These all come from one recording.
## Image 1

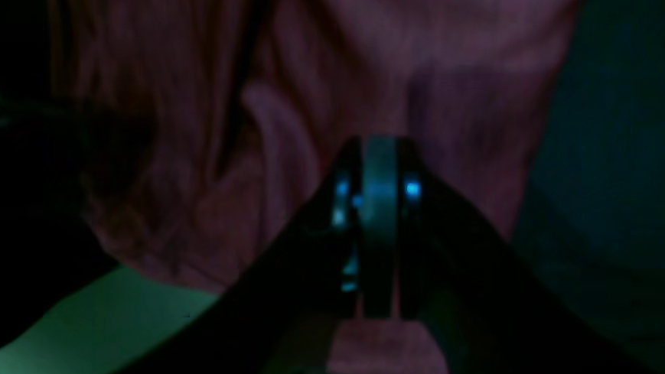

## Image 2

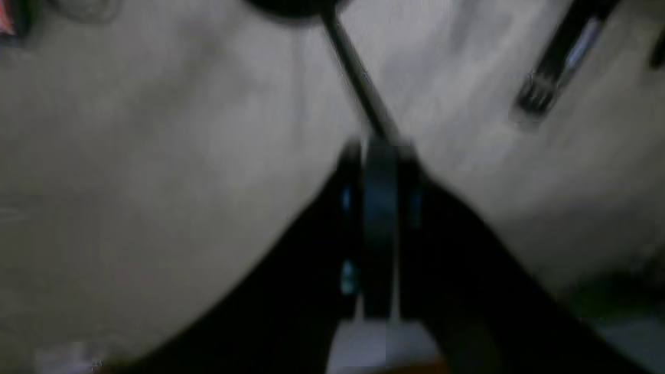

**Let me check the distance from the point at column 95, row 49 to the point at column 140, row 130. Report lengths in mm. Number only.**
65

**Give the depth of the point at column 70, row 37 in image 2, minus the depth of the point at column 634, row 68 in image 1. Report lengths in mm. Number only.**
195

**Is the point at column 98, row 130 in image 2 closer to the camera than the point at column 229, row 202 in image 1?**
no

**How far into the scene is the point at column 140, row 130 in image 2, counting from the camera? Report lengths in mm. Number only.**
356

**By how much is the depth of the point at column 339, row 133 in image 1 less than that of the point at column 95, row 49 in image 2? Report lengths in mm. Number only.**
172

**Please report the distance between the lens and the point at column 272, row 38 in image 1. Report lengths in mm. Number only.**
152

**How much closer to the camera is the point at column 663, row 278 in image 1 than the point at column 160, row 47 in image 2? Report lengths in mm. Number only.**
185

